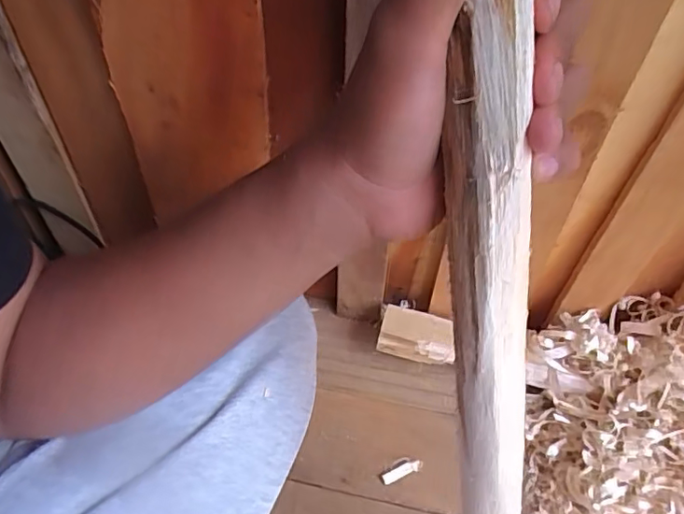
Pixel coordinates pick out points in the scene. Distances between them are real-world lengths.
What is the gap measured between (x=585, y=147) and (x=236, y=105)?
10.08 inches

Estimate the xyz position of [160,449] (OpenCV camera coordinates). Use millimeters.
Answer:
(-102, 108, 305)

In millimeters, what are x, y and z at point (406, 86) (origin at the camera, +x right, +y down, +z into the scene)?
(20, -54, 173)

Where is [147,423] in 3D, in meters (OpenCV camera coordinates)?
(-0.111, 0.095, 0.310)

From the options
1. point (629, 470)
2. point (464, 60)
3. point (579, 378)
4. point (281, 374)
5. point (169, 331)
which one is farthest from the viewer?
point (579, 378)

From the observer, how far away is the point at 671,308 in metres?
0.519

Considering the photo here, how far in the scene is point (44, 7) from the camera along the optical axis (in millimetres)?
392

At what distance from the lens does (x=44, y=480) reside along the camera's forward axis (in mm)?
297

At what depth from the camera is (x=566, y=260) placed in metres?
0.501

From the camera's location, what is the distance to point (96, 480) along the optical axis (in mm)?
294

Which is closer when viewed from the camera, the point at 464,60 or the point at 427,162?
the point at 464,60

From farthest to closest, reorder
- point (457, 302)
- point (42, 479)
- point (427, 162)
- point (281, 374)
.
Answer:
point (281, 374) → point (42, 479) → point (457, 302) → point (427, 162)

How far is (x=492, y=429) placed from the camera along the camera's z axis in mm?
248

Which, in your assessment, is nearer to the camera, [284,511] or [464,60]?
[464,60]

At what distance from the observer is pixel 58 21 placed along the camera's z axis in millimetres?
395

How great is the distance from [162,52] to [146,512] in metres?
0.300

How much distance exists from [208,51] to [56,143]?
19.8 centimetres

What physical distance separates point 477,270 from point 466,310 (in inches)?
0.87

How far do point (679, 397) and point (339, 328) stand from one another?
0.317 meters

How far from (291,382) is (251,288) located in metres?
0.128

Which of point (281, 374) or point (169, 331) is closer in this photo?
point (169, 331)

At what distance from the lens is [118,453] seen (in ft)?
0.990
